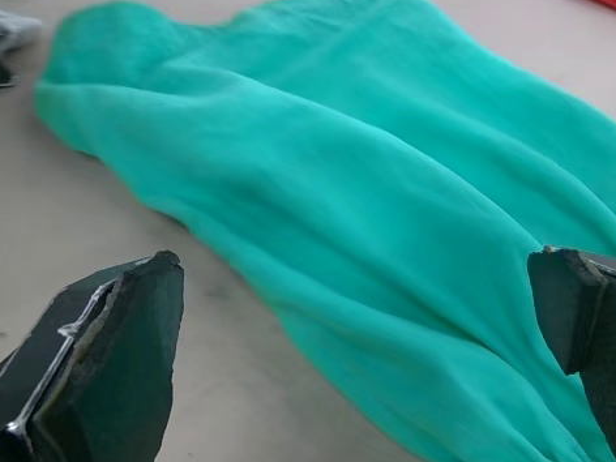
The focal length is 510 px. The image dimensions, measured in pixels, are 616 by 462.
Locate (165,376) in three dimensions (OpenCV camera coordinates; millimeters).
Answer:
(-24, 24, 85)

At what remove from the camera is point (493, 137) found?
22.3cm

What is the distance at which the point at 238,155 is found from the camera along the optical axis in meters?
0.20

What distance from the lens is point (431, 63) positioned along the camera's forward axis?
27.5 centimetres

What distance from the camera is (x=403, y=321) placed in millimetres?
167

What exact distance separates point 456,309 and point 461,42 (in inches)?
7.11

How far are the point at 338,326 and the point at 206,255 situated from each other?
0.211 ft

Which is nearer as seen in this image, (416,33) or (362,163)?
(362,163)

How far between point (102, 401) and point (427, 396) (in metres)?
0.11

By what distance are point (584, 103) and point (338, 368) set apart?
184mm

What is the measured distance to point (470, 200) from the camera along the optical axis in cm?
17.6

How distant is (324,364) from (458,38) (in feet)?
0.68

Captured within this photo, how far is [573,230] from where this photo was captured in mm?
198

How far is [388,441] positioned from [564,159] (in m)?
0.16

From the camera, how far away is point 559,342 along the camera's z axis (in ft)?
0.29

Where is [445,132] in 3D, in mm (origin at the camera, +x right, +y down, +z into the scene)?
(64, -46, 233)

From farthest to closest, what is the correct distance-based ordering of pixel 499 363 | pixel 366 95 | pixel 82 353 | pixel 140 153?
pixel 366 95 → pixel 140 153 → pixel 499 363 → pixel 82 353

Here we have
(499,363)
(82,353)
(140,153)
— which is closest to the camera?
(82,353)

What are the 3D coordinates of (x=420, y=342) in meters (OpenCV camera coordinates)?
(0.035, 0.034, 0.157)

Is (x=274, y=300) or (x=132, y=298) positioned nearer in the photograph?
(x=132, y=298)

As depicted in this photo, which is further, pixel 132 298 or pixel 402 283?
pixel 402 283

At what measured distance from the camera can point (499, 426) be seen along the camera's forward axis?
0.481 feet

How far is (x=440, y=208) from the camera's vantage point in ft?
0.58
